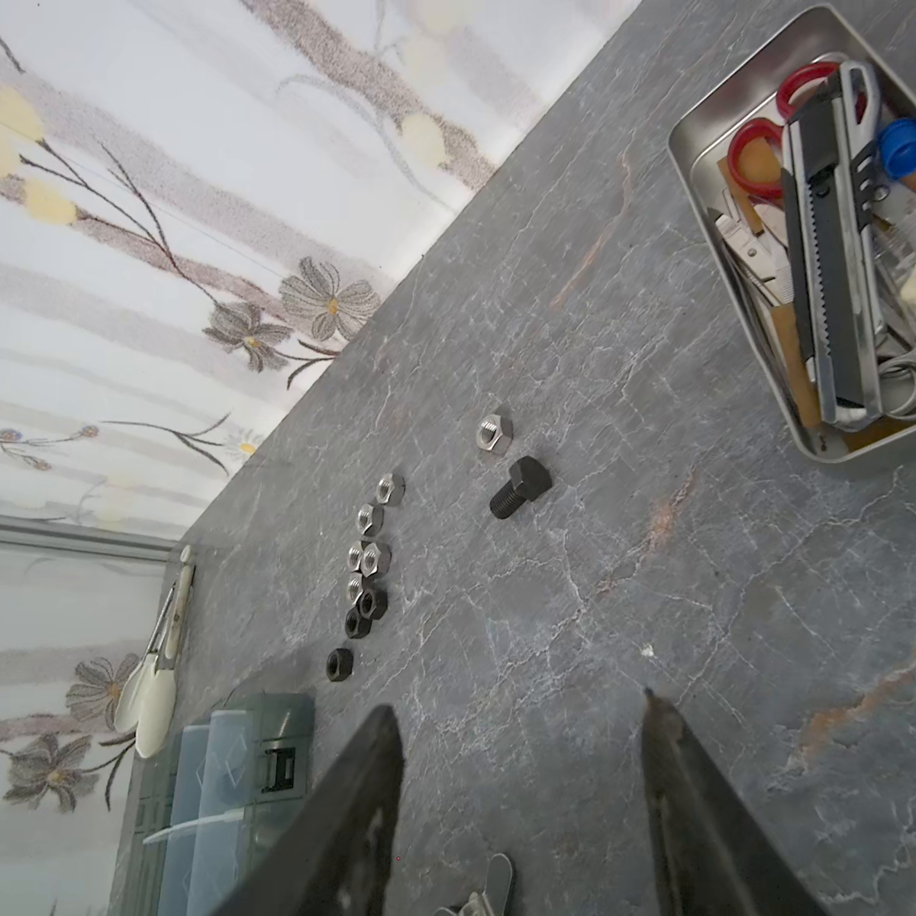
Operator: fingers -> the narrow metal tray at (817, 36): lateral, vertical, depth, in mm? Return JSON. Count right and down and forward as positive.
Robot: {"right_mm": 147, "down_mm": -138, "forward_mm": 241}
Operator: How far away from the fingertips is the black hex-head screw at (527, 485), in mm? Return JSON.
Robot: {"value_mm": 210}
